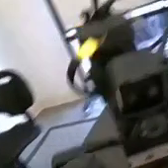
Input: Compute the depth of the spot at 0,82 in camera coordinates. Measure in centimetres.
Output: It's 231.9 cm away.
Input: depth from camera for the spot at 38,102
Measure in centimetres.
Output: Its depth is about 398.4 cm.
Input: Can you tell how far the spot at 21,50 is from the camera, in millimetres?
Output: Estimated at 3757 mm.
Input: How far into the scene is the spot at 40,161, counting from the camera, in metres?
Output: 3.014 m or so.
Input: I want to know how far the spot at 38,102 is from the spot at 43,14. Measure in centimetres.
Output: approx 103.4 cm
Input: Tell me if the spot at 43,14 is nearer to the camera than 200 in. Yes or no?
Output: yes
